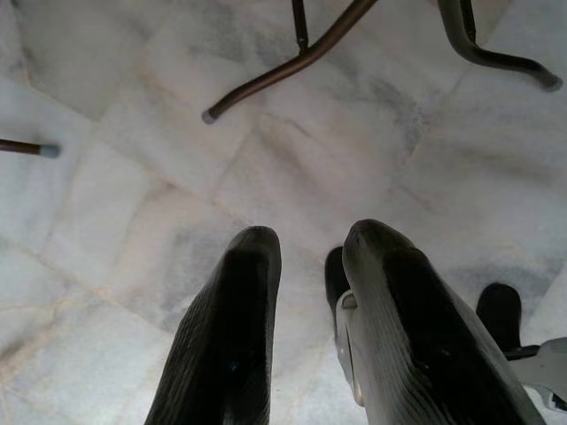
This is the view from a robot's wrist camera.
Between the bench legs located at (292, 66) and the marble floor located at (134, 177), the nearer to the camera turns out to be the bench legs.
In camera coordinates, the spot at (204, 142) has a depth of 70.3 centimeters.
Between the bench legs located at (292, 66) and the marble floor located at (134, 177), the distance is 38.4 centimeters.
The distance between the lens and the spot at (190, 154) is 70.4 centimeters.
